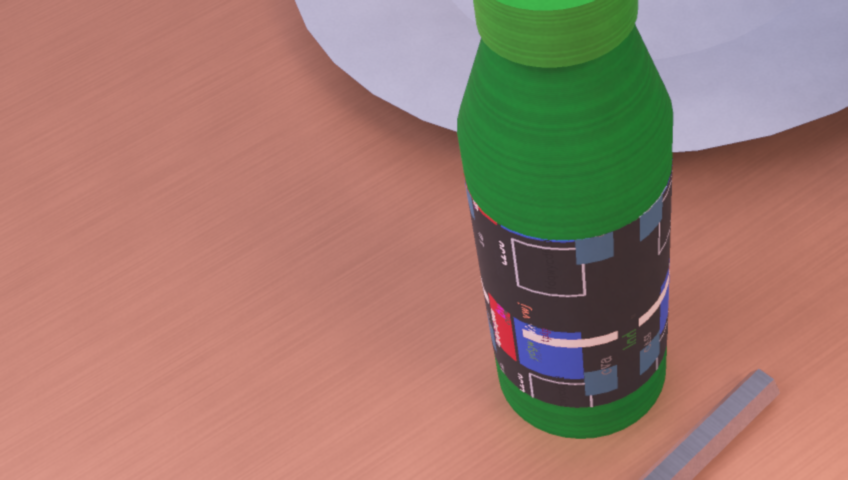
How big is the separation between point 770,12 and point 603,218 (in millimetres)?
179

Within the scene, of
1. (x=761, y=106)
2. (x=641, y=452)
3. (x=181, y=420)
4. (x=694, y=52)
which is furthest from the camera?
(x=694, y=52)

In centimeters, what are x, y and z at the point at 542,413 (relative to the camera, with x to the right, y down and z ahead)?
(2.9, 4.3, 29.5)

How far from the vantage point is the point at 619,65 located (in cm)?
21.9

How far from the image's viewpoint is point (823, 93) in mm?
343

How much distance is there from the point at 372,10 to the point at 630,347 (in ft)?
0.57

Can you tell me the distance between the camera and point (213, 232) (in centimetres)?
36.1

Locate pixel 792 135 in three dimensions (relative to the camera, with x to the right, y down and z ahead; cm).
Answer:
(10.9, -3.1, 35.3)

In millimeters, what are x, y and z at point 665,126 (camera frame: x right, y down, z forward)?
(47, -22, 234)

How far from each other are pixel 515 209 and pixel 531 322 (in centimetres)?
3.8

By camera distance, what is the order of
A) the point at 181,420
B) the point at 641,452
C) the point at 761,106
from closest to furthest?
the point at 641,452 → the point at 181,420 → the point at 761,106

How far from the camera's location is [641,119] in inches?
8.92

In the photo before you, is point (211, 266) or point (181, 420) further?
point (211, 266)

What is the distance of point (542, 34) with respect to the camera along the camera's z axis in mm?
207

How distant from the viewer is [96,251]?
14.27 inches

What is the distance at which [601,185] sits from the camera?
0.749 ft

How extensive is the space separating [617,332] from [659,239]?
2.5 centimetres

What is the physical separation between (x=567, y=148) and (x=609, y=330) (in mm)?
57

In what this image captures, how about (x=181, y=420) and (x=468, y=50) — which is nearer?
(x=181, y=420)

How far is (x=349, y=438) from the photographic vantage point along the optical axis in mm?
308

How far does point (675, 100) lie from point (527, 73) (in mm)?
147

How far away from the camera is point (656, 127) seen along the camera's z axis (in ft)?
0.76
